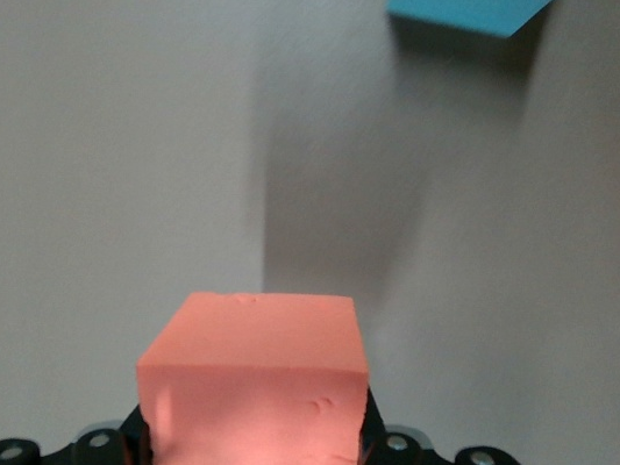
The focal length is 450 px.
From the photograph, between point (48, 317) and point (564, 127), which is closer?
point (564, 127)

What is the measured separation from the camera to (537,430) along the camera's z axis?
0.24 meters

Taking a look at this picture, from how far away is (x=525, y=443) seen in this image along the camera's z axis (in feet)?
0.79

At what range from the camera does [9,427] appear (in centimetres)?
27.9

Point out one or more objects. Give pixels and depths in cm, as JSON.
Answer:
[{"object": "orange block", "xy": [253, 405], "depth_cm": 11.9}]

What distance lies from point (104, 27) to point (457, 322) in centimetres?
23.9

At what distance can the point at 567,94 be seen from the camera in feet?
0.69

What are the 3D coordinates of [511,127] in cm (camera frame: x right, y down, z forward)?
(9.4, -4.9, 21.6)

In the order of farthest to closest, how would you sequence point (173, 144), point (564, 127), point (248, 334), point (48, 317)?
point (48, 317)
point (173, 144)
point (564, 127)
point (248, 334)

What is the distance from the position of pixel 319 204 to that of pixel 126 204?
0.11 m

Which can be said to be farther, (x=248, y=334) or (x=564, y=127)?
(x=564, y=127)

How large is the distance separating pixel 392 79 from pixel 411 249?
83 millimetres

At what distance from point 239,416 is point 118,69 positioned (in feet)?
0.64

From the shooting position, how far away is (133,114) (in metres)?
0.24

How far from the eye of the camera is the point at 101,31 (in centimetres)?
23.2

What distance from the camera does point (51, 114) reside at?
24.2 centimetres

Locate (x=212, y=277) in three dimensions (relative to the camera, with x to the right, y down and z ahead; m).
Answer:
(-0.054, 0.025, 0.246)

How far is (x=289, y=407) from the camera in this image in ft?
0.39
